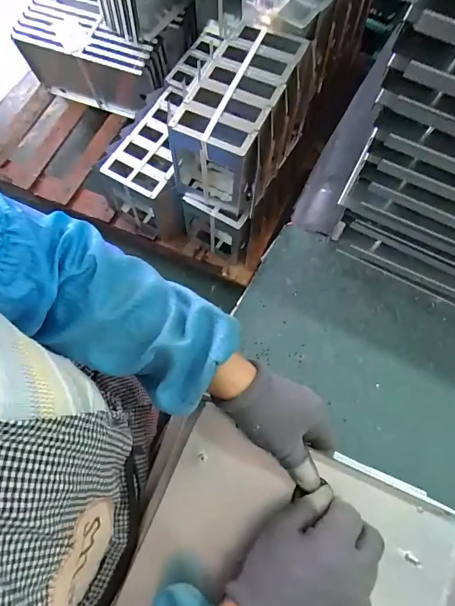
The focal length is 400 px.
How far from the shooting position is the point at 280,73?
2.888 ft

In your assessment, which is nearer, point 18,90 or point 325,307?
point 325,307

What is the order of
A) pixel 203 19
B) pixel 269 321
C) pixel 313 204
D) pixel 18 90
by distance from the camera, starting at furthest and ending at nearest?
pixel 18 90
pixel 203 19
pixel 313 204
pixel 269 321

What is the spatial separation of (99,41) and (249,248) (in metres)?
0.743

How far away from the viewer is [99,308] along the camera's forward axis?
0.999 feet

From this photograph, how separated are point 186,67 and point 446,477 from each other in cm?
112.9

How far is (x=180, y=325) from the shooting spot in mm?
329

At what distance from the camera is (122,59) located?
110.7cm

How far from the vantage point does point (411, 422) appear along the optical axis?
50.8 cm

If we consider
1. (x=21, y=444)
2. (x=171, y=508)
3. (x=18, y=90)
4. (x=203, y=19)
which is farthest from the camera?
(x=18, y=90)

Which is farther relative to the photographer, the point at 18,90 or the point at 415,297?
the point at 18,90

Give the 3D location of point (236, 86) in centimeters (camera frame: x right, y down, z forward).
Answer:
(1.8, -46.4, 85.2)

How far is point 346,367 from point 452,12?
376 millimetres

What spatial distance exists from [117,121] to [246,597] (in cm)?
141.9

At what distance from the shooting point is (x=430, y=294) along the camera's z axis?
567mm

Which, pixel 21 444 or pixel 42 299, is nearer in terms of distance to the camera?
pixel 21 444

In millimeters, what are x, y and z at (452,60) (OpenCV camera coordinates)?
(182, -197, 332)

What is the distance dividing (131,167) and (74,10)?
566mm

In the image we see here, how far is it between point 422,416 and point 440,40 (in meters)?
0.403

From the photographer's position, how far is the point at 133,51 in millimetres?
1103

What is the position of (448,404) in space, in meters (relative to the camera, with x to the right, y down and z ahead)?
(0.277, 0.128, 0.516)

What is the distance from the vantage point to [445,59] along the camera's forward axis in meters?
0.334

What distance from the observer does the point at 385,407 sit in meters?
0.514
